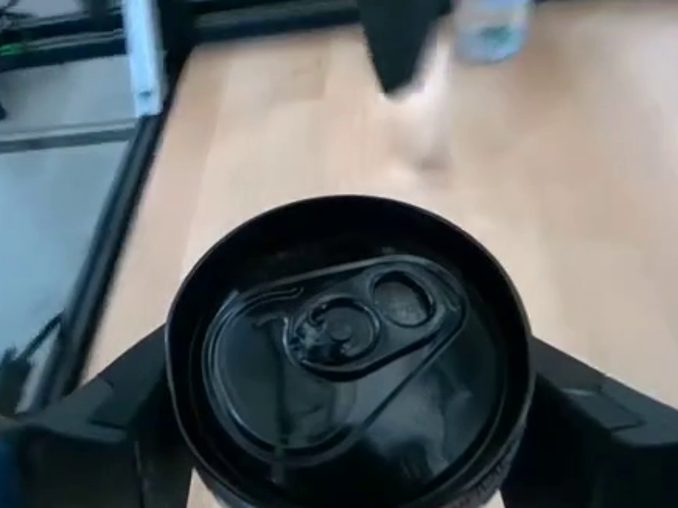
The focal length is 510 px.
Estimate how far from the lens the black lid is. (Unit: inches) Return JSON. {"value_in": 2.9}
Teleop here, how wide is the black lid so I can set the jaws, in inches? Return JSON. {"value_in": 1.7}
